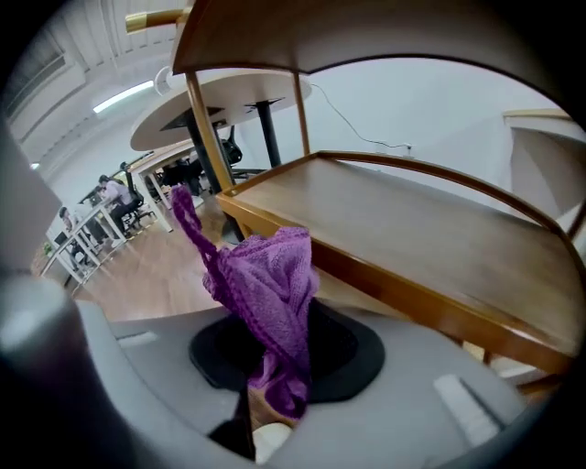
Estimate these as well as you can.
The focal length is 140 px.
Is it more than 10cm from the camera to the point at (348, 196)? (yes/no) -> Yes
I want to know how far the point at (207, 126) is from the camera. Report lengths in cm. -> 15.8cm
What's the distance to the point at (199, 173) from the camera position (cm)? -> 152.6cm
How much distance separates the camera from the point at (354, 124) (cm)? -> 81.7cm
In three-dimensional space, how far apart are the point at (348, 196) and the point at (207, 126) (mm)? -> 231mm
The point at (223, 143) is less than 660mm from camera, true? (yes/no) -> No
